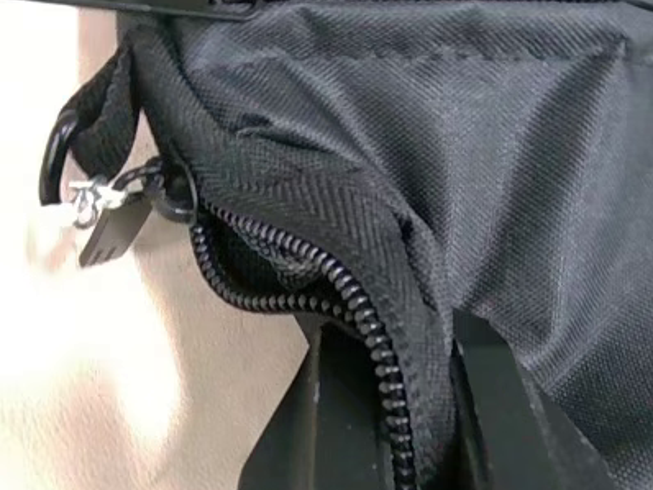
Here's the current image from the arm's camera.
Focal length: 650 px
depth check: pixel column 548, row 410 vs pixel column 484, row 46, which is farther pixel column 484, row 46
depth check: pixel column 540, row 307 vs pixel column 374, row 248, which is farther pixel column 540, row 307
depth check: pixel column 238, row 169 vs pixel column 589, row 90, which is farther pixel column 589, row 90
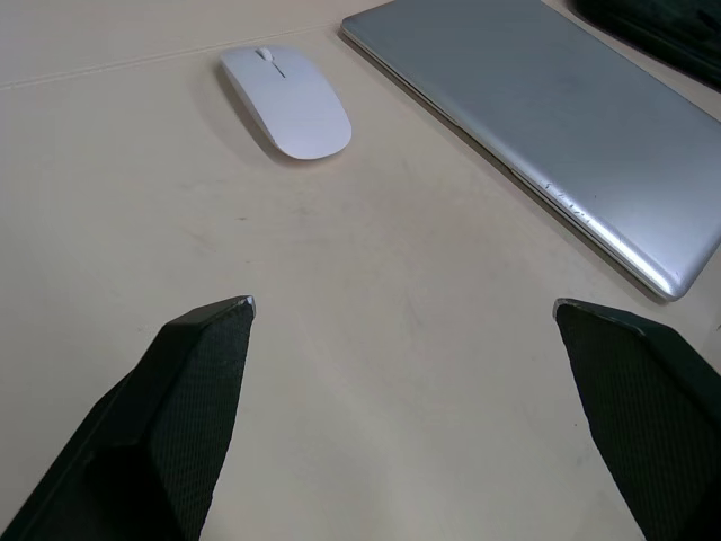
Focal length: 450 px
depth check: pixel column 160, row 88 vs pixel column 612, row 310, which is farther pixel column 160, row 88
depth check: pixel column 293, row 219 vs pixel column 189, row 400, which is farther pixel column 293, row 219
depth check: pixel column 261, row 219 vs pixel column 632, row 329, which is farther pixel column 261, row 219
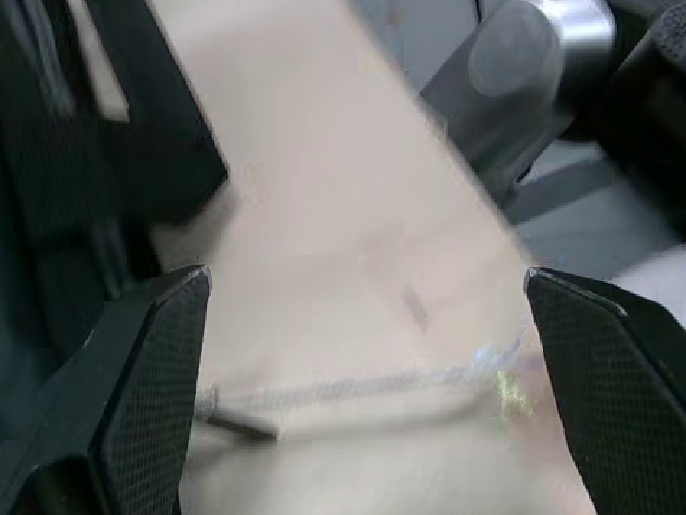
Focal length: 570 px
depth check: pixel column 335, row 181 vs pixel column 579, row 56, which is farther pixel column 579, row 56
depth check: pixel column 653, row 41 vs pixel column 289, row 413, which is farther pixel column 653, row 41
